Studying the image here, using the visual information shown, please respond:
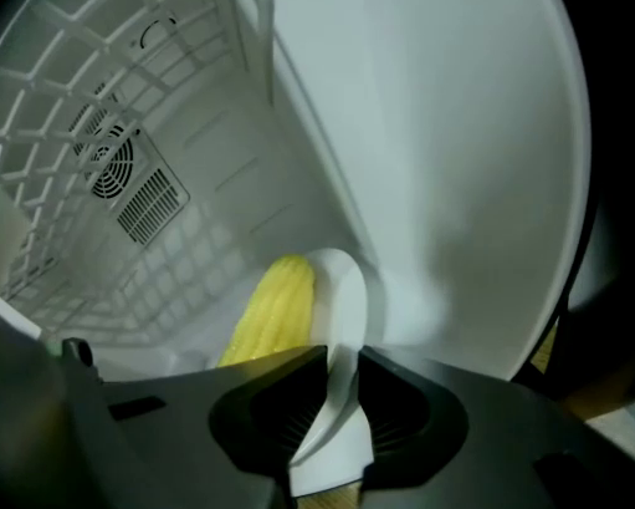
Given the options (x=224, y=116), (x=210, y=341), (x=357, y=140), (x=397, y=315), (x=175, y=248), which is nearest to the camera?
(x=357, y=140)

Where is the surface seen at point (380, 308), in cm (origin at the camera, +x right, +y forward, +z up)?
(4.6, 13.0, -4.0)

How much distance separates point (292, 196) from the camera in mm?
203

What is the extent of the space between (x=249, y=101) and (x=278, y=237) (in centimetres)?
14.8

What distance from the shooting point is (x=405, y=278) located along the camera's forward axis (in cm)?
10.8

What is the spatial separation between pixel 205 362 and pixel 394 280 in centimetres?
24.1

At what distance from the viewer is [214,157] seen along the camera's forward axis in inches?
6.90

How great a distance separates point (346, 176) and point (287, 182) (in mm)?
118

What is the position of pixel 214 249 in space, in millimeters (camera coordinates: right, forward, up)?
(-122, 213, 6)

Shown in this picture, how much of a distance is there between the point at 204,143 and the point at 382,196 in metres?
0.193

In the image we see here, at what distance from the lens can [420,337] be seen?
0.308 ft

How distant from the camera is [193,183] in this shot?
182 mm

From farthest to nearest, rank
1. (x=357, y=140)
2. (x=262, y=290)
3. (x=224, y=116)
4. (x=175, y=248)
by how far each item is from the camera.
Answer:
(x=175, y=248) > (x=224, y=116) > (x=262, y=290) > (x=357, y=140)

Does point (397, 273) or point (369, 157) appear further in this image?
point (397, 273)

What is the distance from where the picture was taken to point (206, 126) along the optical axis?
0.161m

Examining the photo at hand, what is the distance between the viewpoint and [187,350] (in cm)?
24.2

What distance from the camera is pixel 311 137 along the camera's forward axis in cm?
10.3

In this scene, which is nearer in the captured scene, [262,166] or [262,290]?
[262,290]

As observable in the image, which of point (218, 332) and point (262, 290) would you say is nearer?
point (262, 290)

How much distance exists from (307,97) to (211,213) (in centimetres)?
17.1

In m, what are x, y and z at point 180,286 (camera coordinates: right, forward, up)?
(-0.179, 0.221, -0.040)

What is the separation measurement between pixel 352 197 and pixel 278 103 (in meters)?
0.093

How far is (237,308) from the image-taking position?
9.54 inches
